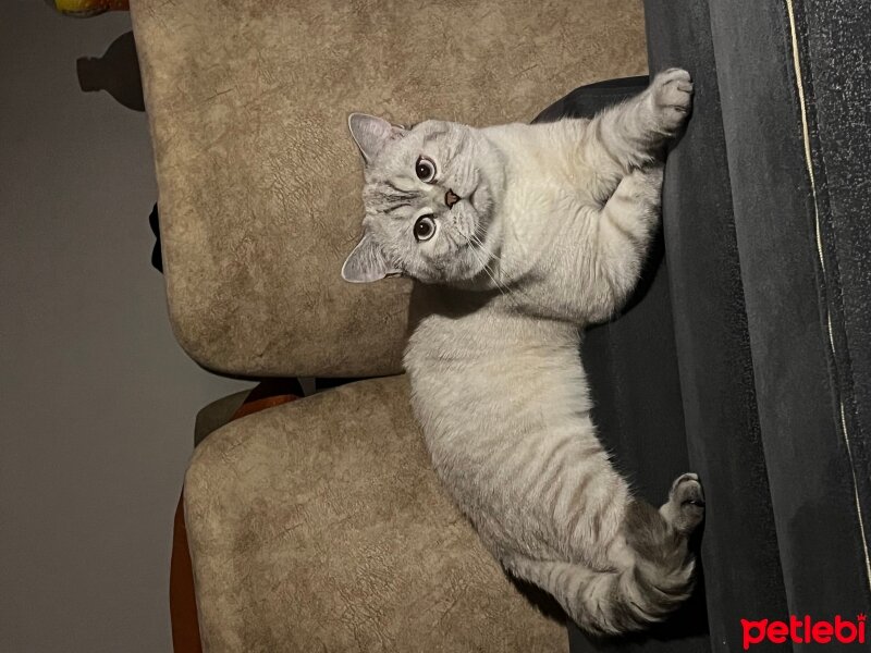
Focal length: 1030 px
Check the photo: how much farther is the spot at pixel (88, 359) than the spot at pixel (379, 82)? Give it in centimetres. A rough figure will do. Tell me briefly. -> My estimate is 26 centimeters.
Check the photo: how much farther is the cat at (520, 334) than the spot at pixel (774, 320)? Give it in centimetres. A rough figure will do. Tell me briefly. -> My estimate is 22 centimeters.
Give me the range from the camera to the spot at pixel (194, 257). Give it in centimetres. A rough figure will do. Tell me briefly. -> Roughly 78 centimeters from the viewpoint.
